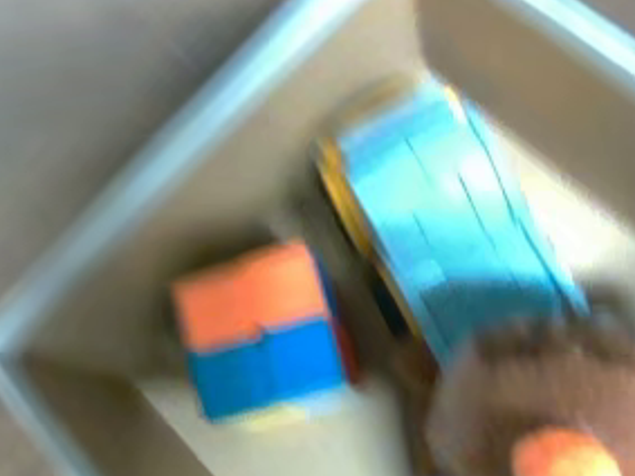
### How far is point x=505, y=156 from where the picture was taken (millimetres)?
It's 299 mm away.

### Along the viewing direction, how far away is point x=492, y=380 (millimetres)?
The camera is 185 mm from point x=492, y=380.

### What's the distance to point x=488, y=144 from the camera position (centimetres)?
Around 22.6 cm.

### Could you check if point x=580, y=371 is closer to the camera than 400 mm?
Yes.

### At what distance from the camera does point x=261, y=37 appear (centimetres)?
It's roughly 33.9 cm from the lens.

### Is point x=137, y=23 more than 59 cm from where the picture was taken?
No.

